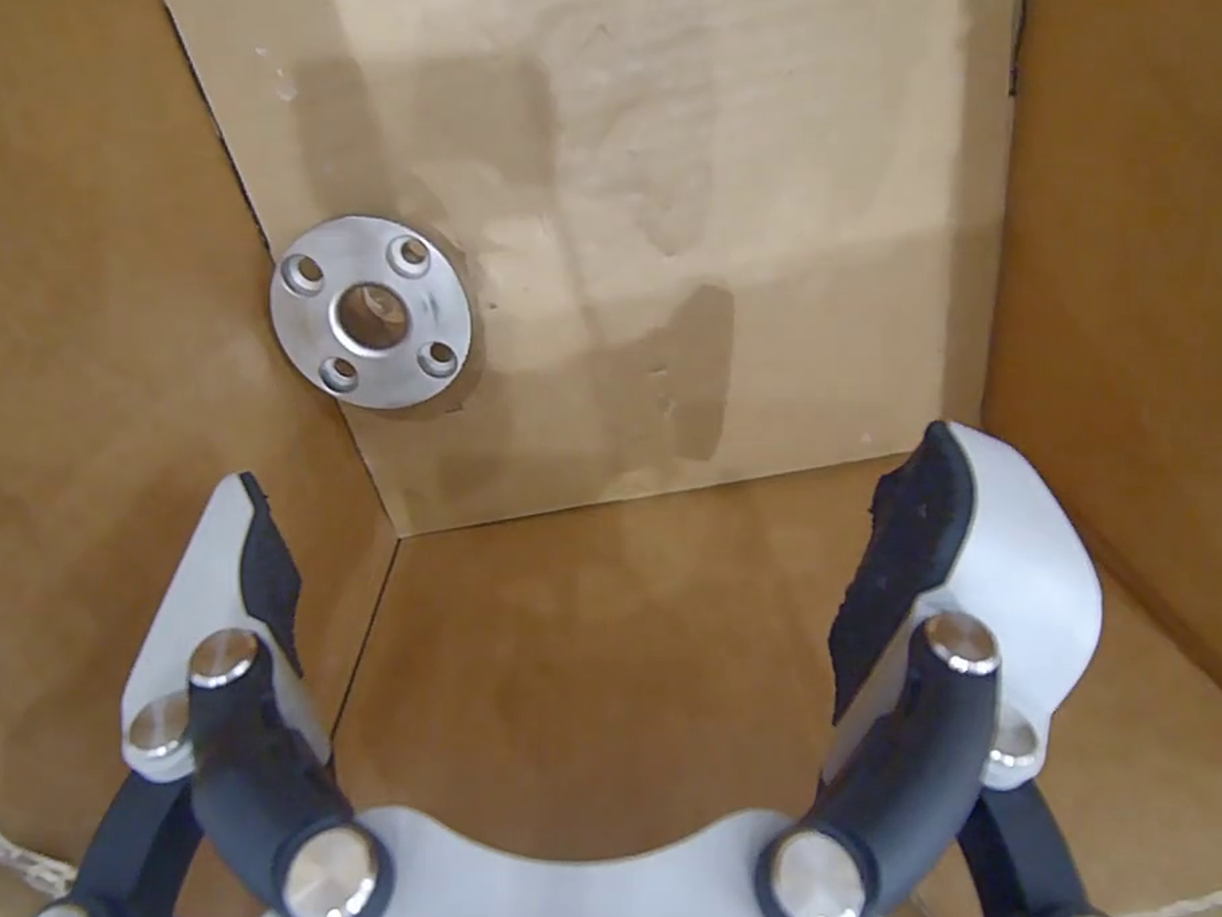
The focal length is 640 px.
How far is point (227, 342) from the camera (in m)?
0.162
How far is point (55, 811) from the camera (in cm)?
9.6
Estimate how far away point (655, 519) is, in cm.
22.5
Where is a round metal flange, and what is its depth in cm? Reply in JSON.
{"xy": [371, 310], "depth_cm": 17.9}
